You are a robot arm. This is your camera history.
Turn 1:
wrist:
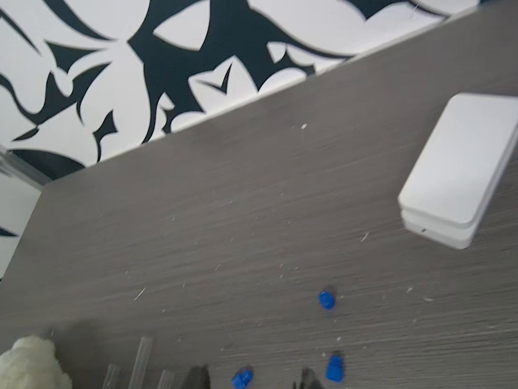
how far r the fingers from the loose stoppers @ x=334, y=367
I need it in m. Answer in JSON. {"result_m": 0.246}
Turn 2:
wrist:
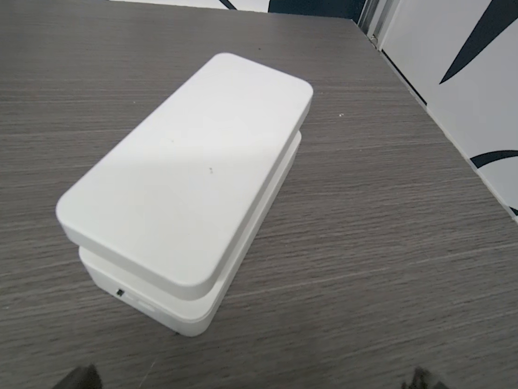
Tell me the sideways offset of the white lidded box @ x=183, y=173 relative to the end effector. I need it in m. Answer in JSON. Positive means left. {"left_m": 0.036}
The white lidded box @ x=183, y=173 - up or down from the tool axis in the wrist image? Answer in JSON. {"result": "up"}
